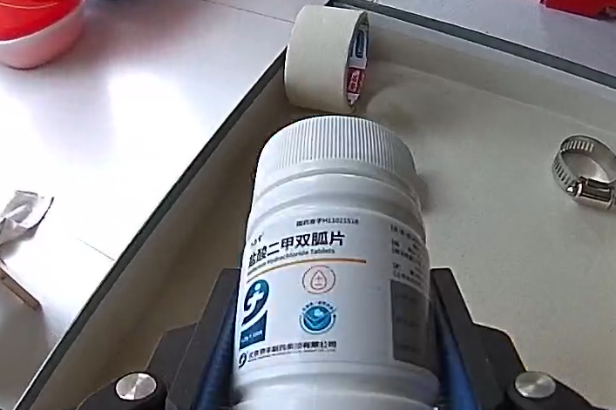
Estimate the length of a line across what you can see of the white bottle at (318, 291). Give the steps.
True size ≈ 3.5 cm
Endpoints: (240, 291), (428, 291)
Size in the image = 428 - 240 = 188 px
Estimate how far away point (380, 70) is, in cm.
30.1
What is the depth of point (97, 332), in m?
0.171
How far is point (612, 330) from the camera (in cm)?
19.3
